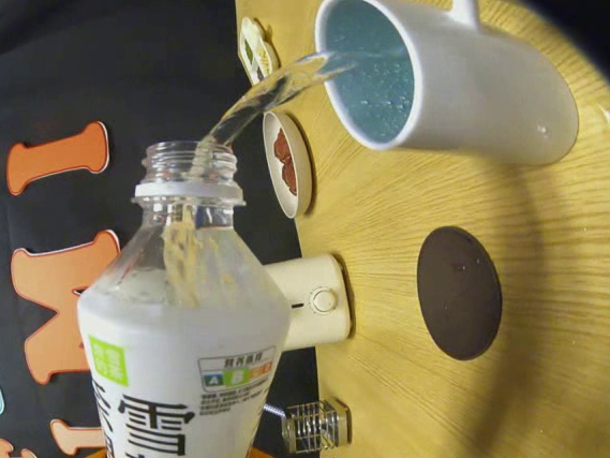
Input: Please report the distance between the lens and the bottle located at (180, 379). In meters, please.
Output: ~0.066 m
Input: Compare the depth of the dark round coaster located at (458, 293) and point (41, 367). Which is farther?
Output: point (41, 367)
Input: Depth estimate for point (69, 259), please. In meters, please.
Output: ~0.606 m
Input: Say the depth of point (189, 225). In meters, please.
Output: ~0.084 m
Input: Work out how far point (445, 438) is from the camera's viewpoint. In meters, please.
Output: ~0.232 m
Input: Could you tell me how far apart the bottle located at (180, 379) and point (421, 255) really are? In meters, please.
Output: ~0.247 m
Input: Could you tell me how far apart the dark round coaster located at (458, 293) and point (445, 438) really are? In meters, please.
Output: ~0.139 m
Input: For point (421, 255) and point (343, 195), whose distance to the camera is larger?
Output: point (343, 195)
